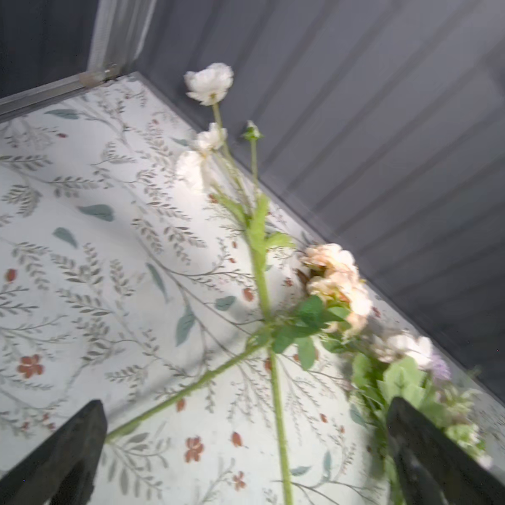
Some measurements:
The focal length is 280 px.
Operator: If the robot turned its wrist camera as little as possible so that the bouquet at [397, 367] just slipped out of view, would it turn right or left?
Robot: left
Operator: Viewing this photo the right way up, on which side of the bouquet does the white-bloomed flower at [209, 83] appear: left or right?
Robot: left
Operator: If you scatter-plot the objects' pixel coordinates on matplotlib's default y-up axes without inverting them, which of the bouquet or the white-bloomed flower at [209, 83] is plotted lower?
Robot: the white-bloomed flower
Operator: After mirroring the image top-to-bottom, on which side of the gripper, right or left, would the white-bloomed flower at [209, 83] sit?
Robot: left
